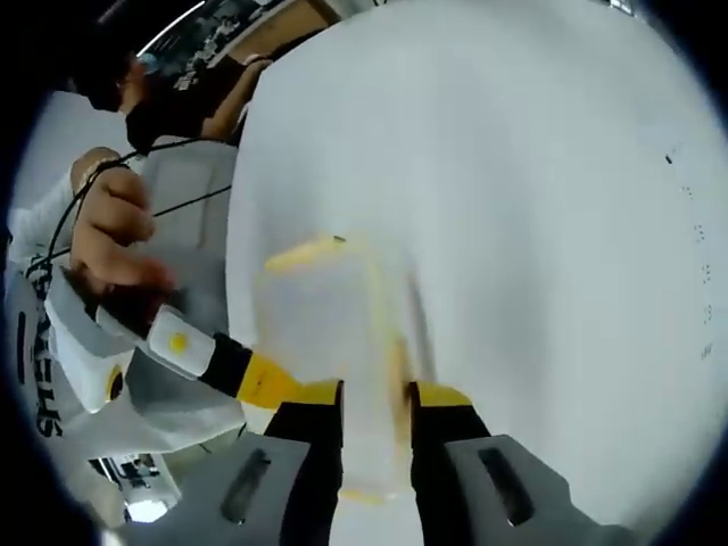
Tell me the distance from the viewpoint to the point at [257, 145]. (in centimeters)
Its depth is about 31.6 centimeters.
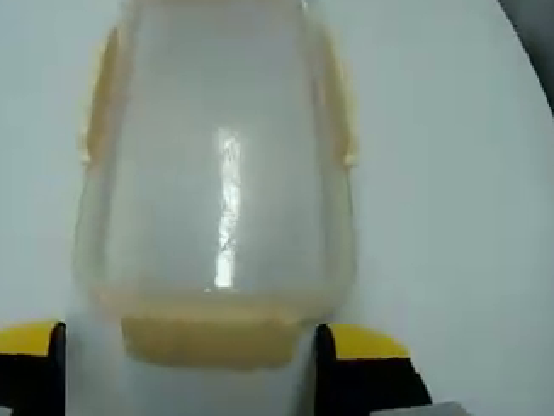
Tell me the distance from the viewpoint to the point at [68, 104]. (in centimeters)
Its depth is about 15.2 centimeters.
